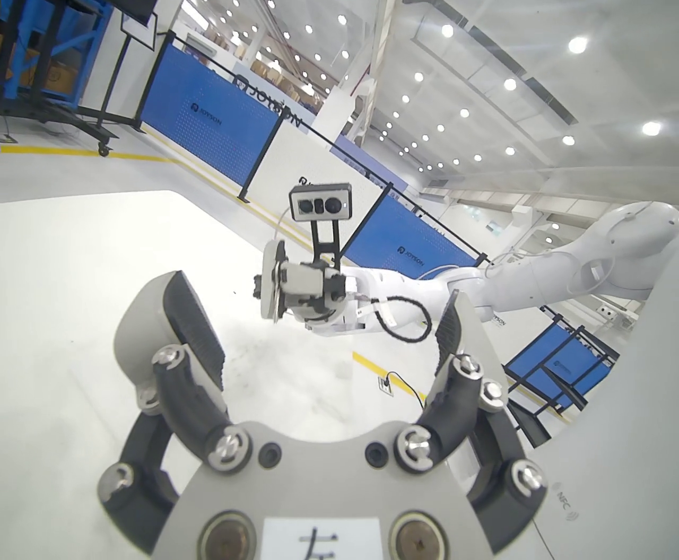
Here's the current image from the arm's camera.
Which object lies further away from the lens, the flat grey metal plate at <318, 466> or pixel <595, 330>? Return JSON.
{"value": "pixel <595, 330>"}

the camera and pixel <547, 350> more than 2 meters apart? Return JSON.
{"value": true}

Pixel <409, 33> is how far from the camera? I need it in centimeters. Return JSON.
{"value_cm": 403.4}

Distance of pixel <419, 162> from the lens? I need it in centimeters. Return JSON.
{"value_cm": 649.4}

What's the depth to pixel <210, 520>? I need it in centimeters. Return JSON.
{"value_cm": 4.7}

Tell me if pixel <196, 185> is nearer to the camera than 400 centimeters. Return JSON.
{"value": true}

